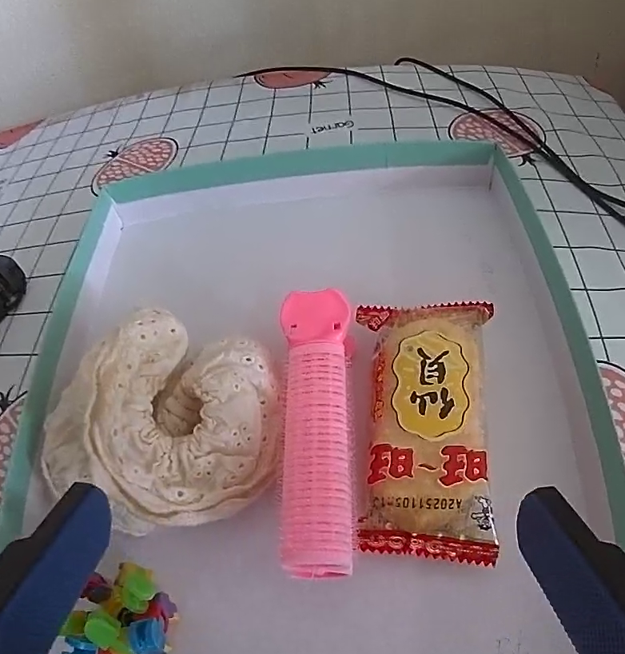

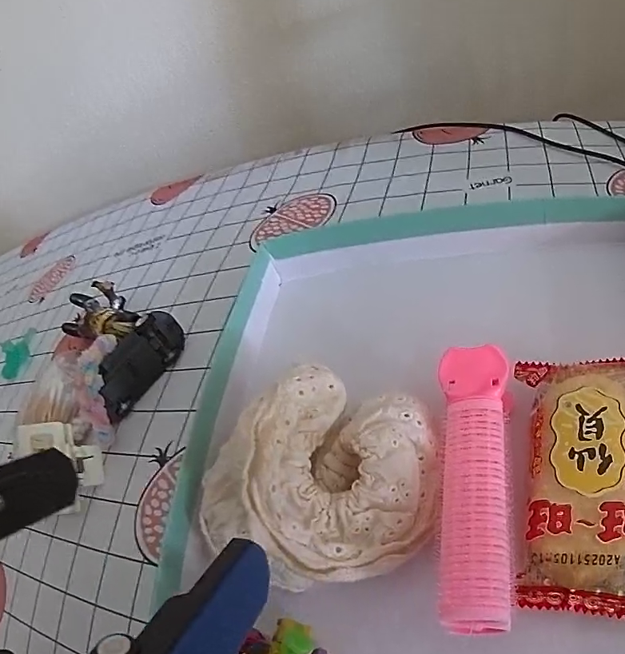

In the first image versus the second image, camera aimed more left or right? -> right
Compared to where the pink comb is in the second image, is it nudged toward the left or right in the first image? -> left
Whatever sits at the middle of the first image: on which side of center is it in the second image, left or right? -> right
